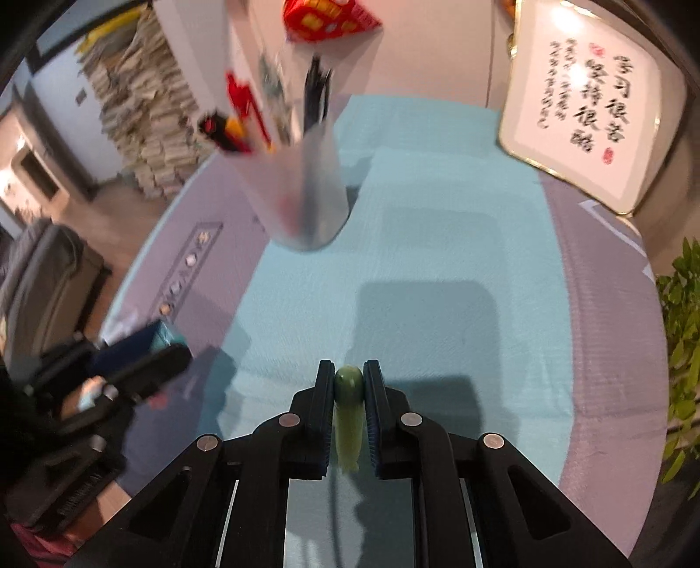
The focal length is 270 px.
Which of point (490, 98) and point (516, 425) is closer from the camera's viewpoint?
point (516, 425)

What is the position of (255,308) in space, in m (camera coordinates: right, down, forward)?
(-0.069, 0.007, 0.193)

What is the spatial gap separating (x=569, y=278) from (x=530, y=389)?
0.10 metres

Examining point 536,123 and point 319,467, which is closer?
point 319,467

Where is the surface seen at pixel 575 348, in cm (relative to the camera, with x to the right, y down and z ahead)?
(16.3, 3.6, 14.0)

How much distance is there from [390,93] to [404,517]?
2.357 feet

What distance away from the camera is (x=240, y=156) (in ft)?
0.43

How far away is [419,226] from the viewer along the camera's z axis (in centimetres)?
20.5

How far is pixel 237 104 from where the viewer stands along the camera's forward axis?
10.9cm

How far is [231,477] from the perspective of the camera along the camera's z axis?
6.1cm

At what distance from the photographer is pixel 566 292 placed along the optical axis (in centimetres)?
16.0

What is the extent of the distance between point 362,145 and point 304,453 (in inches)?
11.79

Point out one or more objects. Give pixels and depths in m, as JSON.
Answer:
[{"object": "cup", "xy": [302, 192], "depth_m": 0.160}, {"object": "green pen", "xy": [348, 419], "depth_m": 0.114}]

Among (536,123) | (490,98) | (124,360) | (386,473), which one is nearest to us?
(386,473)

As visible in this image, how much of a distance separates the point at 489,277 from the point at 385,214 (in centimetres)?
9.8

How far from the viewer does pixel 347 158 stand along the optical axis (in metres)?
0.26

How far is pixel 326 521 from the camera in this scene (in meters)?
0.12

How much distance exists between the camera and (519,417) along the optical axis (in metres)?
0.13
